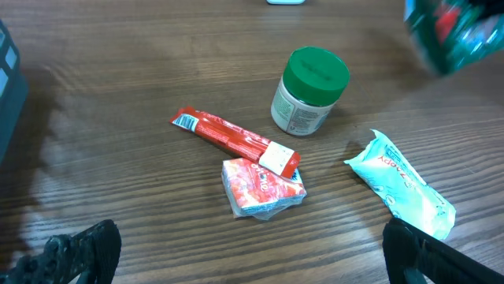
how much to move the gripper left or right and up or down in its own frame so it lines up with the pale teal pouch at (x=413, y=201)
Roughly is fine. right: 0.17 m, down: 0.10 m
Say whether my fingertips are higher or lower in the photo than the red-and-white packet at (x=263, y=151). lower
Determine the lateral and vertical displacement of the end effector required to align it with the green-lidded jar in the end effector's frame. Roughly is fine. right: 0.06 m, up: 0.02 m
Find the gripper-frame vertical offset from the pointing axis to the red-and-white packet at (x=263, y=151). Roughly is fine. down: 0.05 m
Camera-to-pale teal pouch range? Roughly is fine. approx. 0.27 m
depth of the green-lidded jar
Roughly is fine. approx. 0.25 m
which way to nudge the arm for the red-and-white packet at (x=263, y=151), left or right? right
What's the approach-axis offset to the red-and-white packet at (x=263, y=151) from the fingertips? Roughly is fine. approx. 0.15 m
